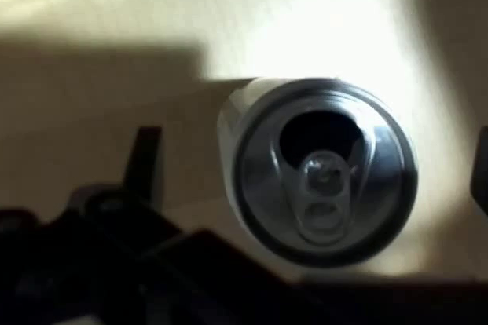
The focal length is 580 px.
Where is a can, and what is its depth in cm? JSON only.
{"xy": [314, 143], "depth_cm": 16.8}
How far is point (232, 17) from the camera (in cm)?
30.9
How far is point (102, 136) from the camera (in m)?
0.31
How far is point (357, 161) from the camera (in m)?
0.17
